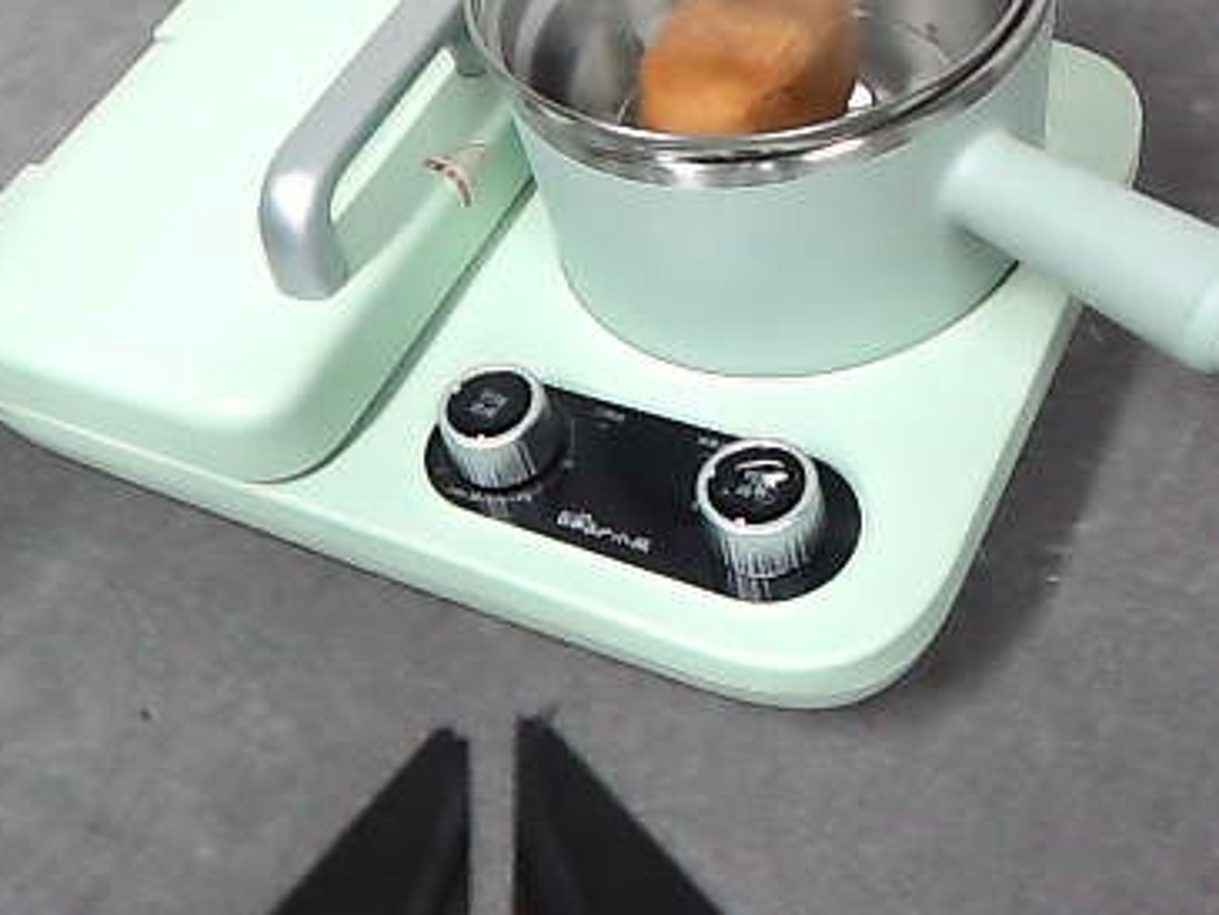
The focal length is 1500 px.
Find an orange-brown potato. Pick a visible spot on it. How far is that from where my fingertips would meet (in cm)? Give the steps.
Where the fingertips would meet: pixel (496, 777), depth ≈ 12.3 cm
Orange-brown potato: pixel (759, 51), depth ≈ 41.4 cm
Ahead = object depth − fingertip depth = 41.4 − 12.3 = 29.1 cm
Right of the fingertips ≈ 7.5 cm
Down from the fingertips ≈ -13.0 cm
Straight-line distance = √(ahead² + right² + down²) = √(29.1² + 7.5² + (-13.0)²) = 32.7 cm
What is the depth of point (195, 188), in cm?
52.2
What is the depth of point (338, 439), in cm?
46.9
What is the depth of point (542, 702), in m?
0.463
